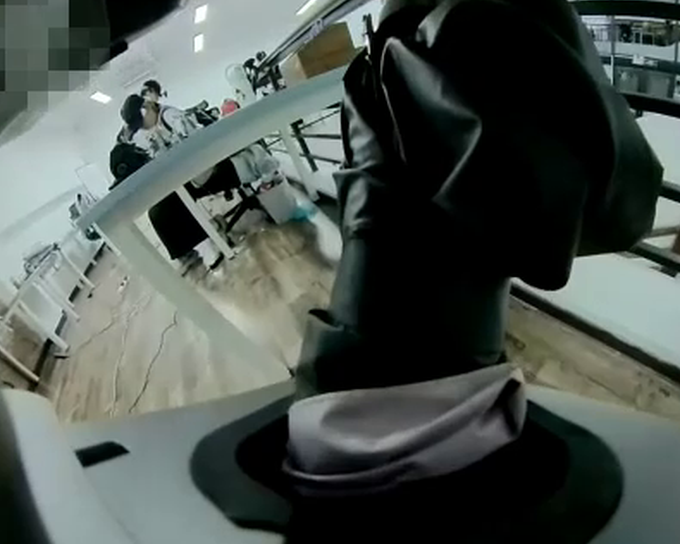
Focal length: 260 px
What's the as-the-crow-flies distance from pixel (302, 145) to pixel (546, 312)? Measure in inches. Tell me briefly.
About 80.7 inches.

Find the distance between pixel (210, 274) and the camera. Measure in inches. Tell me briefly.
Approximately 65.7 inches.

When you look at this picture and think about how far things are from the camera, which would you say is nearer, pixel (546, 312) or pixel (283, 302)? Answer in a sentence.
Pixel (546, 312) is nearer the lens.

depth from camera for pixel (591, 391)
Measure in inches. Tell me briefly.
17.6 inches, roughly.

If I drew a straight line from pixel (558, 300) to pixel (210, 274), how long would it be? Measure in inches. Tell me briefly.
Roughly 71.6 inches.

